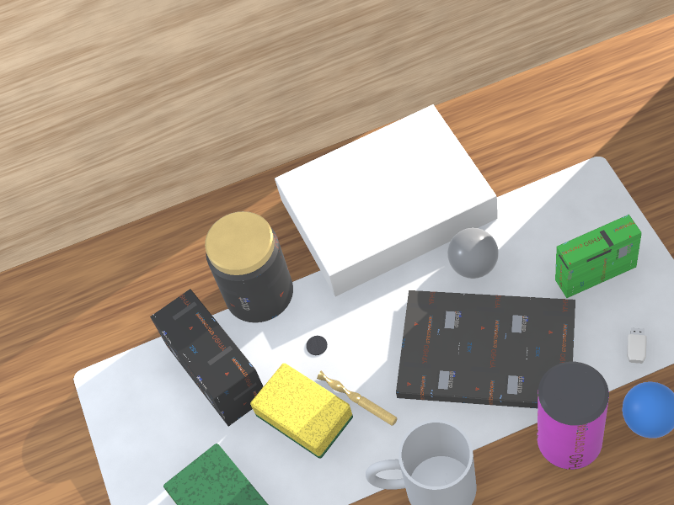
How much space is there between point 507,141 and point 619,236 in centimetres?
23.1

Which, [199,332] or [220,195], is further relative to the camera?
[220,195]

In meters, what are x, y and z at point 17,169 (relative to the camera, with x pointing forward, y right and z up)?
(1.512, -0.413, 0.107)

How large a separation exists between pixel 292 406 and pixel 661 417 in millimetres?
377

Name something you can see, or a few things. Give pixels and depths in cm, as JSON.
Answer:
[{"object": "coin", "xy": [317, 345], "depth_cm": 130.5}]

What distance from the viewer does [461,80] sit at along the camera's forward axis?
1.689 meters

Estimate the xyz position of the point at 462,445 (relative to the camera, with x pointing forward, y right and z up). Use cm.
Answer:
(116.0, 12.4, -19.2)

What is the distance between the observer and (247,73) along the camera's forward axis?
1521 mm

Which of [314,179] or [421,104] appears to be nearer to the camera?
[314,179]

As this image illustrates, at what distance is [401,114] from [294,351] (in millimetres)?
523

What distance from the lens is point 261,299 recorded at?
50.58 inches

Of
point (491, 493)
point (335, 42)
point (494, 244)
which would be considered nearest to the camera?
point (491, 493)

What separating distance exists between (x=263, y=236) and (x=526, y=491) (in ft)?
1.245

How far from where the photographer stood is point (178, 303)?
4.186ft

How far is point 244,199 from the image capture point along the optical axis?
4.682 feet

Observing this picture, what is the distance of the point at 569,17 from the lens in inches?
65.44

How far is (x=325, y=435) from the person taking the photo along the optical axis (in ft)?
3.988

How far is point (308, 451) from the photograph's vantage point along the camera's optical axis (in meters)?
1.241
